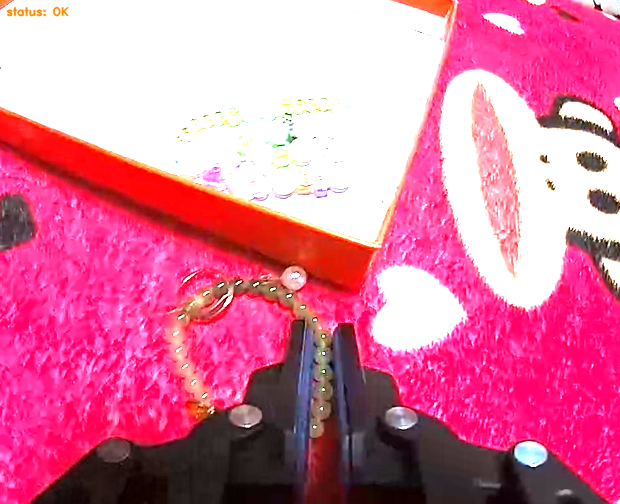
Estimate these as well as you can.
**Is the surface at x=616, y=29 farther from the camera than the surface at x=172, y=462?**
Yes.

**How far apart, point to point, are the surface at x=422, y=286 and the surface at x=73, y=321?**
Approx. 12.0cm.

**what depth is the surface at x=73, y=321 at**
Approx. 12.5cm.

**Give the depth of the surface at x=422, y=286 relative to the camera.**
Approx. 14.3cm.

